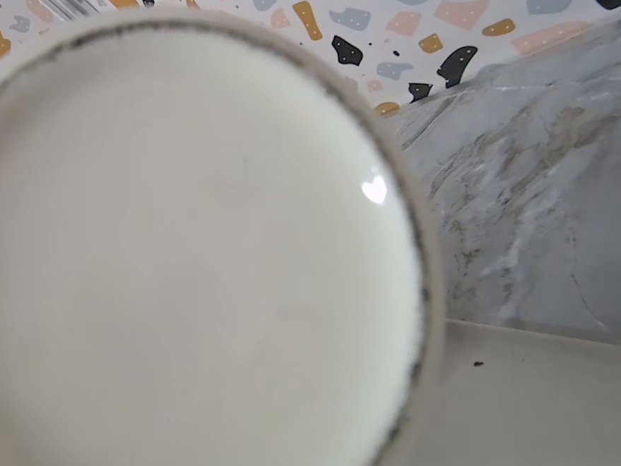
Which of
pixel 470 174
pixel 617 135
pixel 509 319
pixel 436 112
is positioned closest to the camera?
pixel 509 319

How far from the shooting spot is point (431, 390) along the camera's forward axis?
0.07m

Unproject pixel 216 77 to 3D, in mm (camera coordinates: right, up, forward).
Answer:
(-12, 18, 62)

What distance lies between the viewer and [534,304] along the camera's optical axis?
0.35 metres

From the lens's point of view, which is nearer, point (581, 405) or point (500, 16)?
point (581, 405)

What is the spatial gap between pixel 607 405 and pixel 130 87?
0.30 metres

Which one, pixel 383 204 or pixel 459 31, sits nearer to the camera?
pixel 383 204

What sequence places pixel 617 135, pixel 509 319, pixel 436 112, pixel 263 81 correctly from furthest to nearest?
pixel 436 112
pixel 617 135
pixel 509 319
pixel 263 81

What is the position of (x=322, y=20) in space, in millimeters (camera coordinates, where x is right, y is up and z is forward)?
(4, 219, 589)

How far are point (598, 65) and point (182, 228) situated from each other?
1.505ft

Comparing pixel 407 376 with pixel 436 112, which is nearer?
pixel 407 376

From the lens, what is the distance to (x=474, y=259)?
1.347ft

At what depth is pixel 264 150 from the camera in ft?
0.21

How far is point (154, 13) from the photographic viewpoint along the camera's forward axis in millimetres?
59

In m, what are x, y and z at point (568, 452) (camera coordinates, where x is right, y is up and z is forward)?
(0.127, -0.109, 0.286)

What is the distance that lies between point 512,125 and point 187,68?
448 mm

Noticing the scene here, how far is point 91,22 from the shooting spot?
5.7cm

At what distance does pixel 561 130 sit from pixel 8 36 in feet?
2.25

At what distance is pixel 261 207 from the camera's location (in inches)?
2.50

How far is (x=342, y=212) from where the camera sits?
6.6 centimetres

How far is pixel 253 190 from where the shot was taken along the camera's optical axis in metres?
0.06

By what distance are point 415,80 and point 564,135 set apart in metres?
0.22

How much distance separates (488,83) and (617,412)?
1.048 feet
